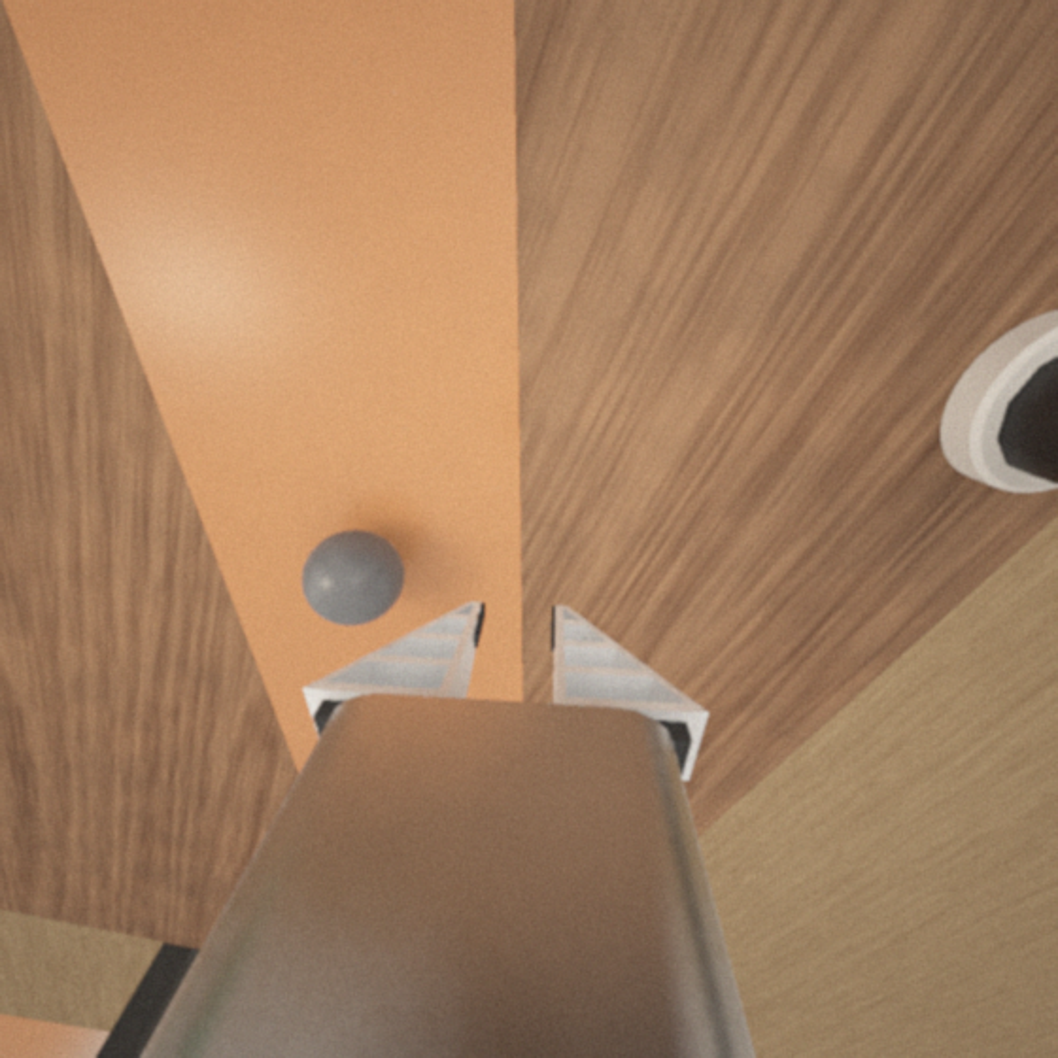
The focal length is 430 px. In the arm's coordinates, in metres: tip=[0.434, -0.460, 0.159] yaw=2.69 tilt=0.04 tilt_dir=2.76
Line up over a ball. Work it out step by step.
Ball: pixel (352, 577)
Where the gripper would land: (526, 490)
Gap right in the image ≈ -0.091 m
Gap up in the image ≈ -0.031 m
Image right, in the arm's axes = (cos(yaw), sin(yaw)) = (cos(2.69), sin(2.69)) = (-0.900, 0.436)
Image up, in the arm's axes = (-sin(yaw), cos(yaw)) = (-0.436, -0.900)
Move = gap right · image right + gap up · image up = -0.091 · (-0.900, 0.436) + (-0.031) · (-0.436, -0.900) = (0.095, -0.012) m
Target = tip + move = (0.434, -0.460) + (0.095, -0.012) = (0.529, -0.472) m
Length of the move = √(0.095² + (-0.012)²) = 0.096 m
Lined up before moving (within 0.02 m)? 0.096 ≥ 0.02, so no
